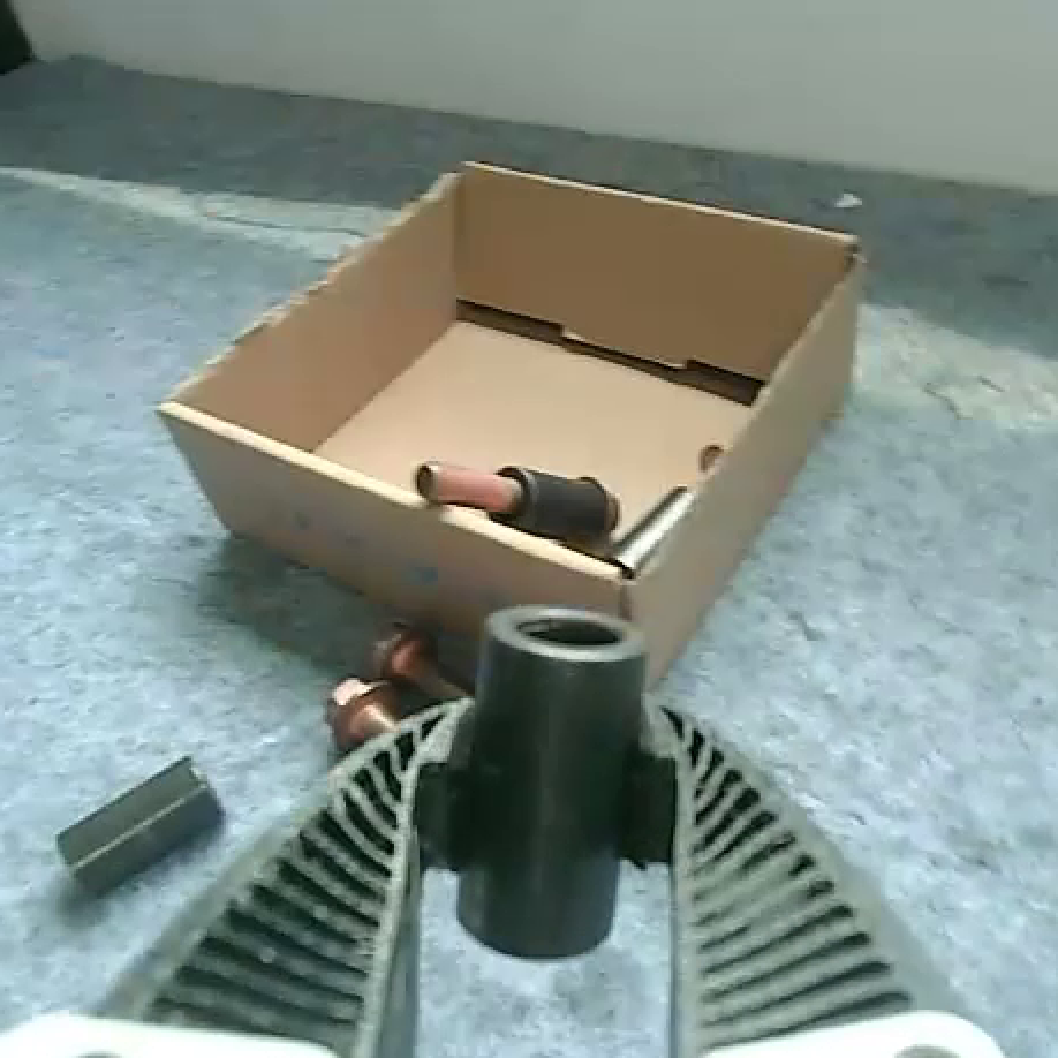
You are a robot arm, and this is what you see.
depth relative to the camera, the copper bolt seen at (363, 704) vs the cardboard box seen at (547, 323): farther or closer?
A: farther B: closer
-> B
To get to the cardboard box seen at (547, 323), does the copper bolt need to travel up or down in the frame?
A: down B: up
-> B
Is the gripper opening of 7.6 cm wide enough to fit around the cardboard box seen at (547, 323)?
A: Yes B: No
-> B
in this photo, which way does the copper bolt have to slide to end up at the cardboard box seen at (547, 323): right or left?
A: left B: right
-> B
